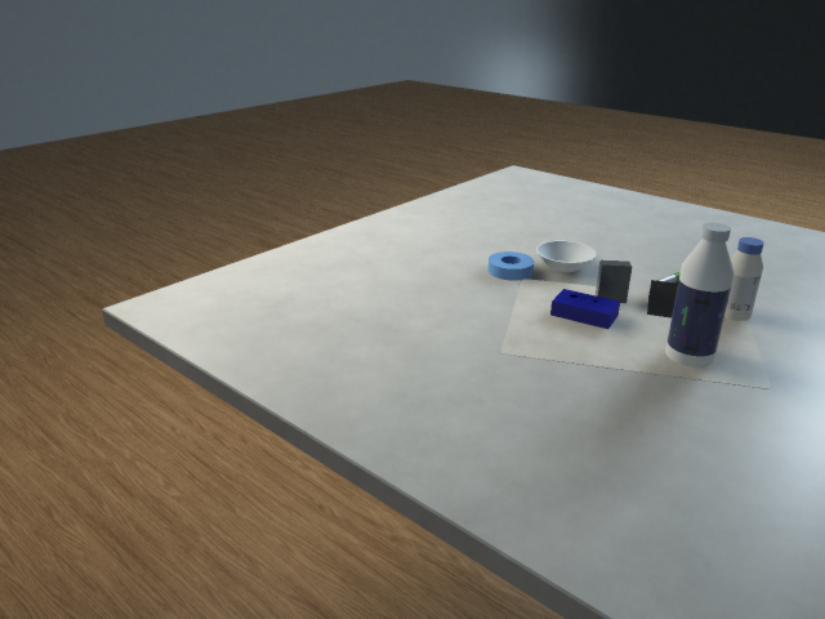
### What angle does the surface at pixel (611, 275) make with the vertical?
0°.

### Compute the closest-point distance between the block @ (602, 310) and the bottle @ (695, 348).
7.9 centimetres.

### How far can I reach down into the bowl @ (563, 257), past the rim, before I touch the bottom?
2.4 centimetres.

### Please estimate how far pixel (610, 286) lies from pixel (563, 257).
16.2 centimetres.

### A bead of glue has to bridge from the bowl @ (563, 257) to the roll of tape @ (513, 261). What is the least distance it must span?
1.1 centimetres.

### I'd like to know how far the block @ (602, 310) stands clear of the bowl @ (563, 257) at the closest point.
8.6 centimetres.

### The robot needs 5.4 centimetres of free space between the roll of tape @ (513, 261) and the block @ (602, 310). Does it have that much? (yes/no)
Yes.

